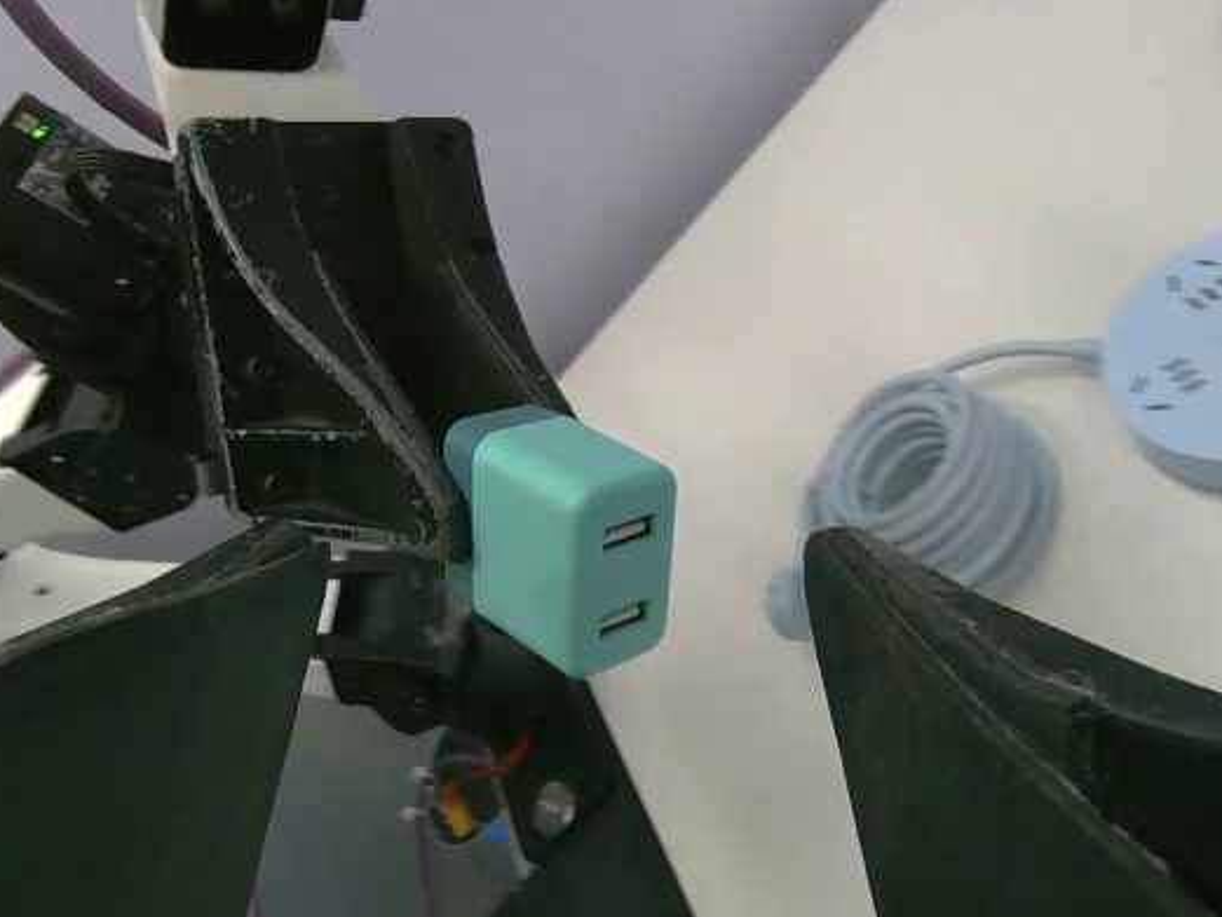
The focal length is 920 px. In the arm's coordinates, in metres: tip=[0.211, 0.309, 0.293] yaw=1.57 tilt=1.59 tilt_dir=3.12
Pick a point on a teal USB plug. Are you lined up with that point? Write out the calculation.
Teal USB plug: pixel (571, 510)
Going straight down, the gripper lands at: (1183, 894)
Offset right in the image ≈ -0.001 m
Offset up in the image ≈ 0.008 m
Image right, in the arm's axes = (cos(yaw), sin(yaw)) = (cos(1.57), sin(1.57)) = (0.001, 1.000)
Image up, in the arm's axes = (-sin(yaw), cos(yaw)) = (-1.000, 0.001)
Move = offset right · image right + offset up · image up = -0.001 · (0.001, 1.000) + 0.008 · (-1.000, 0.001) = (-0.008, -0.001) m
Target = tip + move = (0.211, 0.309) + (-0.008, -0.001) = (0.203, 0.308) m
Distance to move = √((-0.008)² + (-0.001)²) = 0.008 m
Lined up (within 0.02 m)? 0.008 < 0.02, so yes
